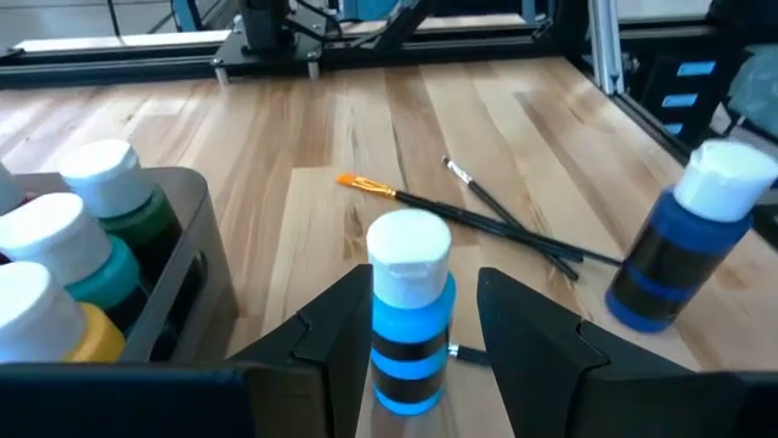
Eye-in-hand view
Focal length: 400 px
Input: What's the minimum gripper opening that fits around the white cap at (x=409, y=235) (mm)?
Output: 23 mm
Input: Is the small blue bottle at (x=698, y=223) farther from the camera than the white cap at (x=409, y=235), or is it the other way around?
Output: The small blue bottle
